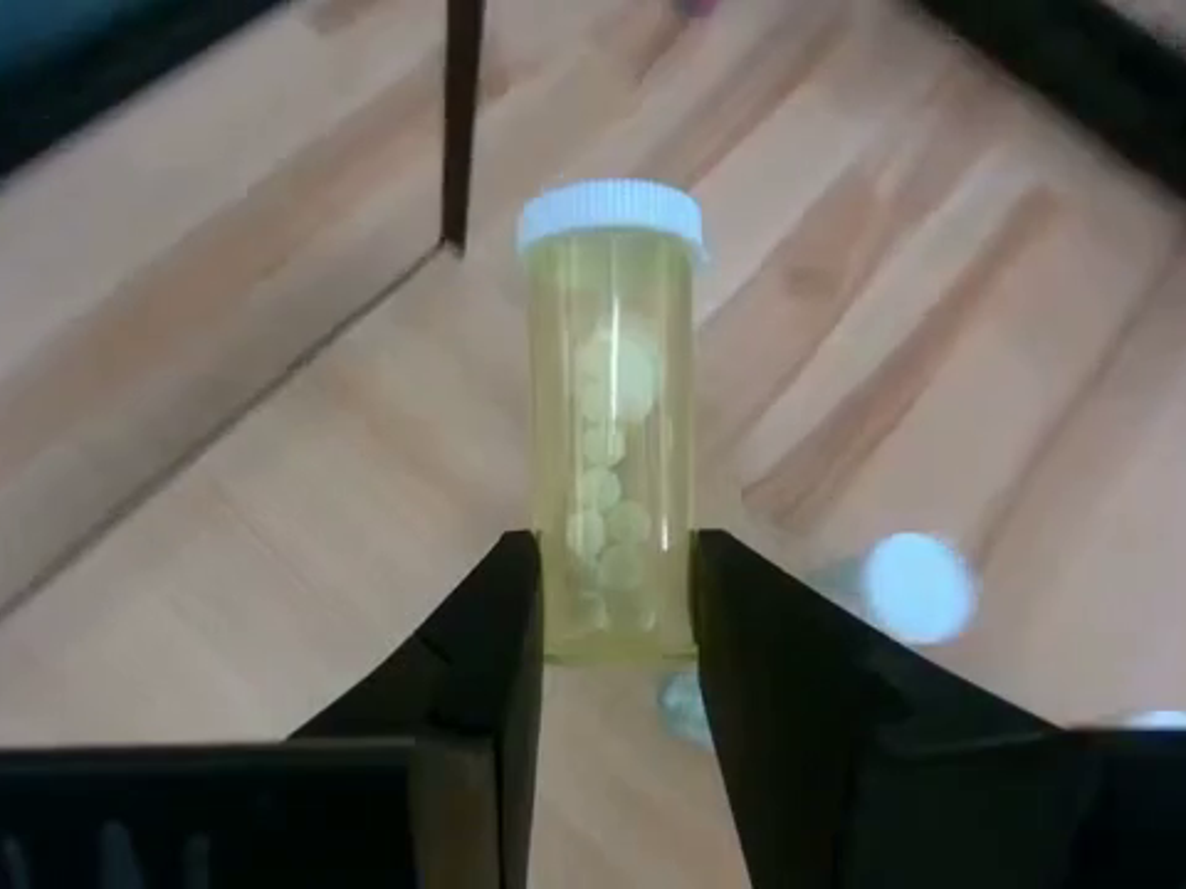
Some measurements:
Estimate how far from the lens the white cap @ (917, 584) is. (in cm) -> 18.7
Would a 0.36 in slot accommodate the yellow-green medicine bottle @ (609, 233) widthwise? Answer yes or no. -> no
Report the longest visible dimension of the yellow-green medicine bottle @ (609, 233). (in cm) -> 6.3
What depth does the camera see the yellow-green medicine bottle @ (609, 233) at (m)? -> 0.106
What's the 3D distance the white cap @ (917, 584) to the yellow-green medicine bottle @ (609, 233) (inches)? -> 5.0
